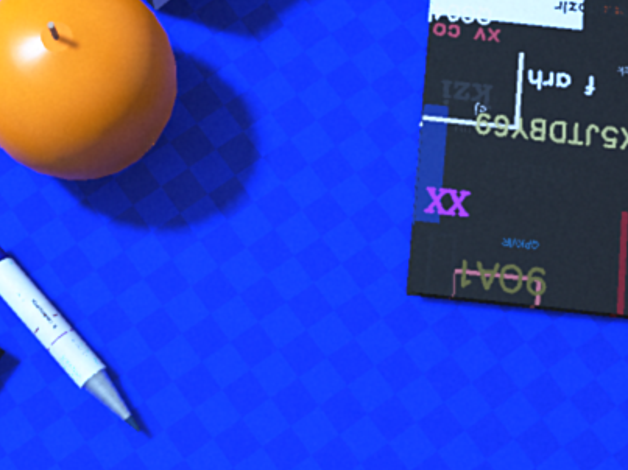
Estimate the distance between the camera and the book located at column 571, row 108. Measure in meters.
0.447 metres.
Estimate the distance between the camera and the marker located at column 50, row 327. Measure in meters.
0.406 metres.
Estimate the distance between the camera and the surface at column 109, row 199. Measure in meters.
0.434 metres.
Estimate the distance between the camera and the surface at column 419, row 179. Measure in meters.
0.435 metres.
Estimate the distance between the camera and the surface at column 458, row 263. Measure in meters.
0.427 metres.
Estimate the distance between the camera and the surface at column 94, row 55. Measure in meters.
0.370 metres.
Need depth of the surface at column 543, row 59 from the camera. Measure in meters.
0.452 metres.
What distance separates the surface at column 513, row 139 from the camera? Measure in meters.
0.442 metres.
